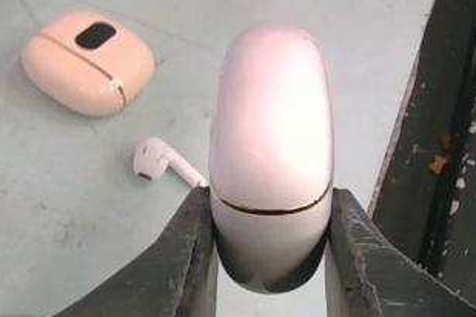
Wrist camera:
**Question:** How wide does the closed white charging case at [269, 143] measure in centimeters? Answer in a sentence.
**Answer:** Width-wise, the closed white charging case at [269, 143] comes in at 2 centimeters.

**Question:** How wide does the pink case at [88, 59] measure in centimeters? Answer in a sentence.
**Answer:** Width-wise, the pink case at [88, 59] comes in at 5 centimeters.

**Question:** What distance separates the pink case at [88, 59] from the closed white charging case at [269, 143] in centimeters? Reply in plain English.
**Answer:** Straight-line distance, the pink case at [88, 59] to the closed white charging case at [269, 143]: 19 centimeters.

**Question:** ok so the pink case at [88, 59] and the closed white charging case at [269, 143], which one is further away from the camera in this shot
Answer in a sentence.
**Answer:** Comparing the pink case at [88, 59] with the closed white charging case at [269, 143], the object at greater depth is the pink case.

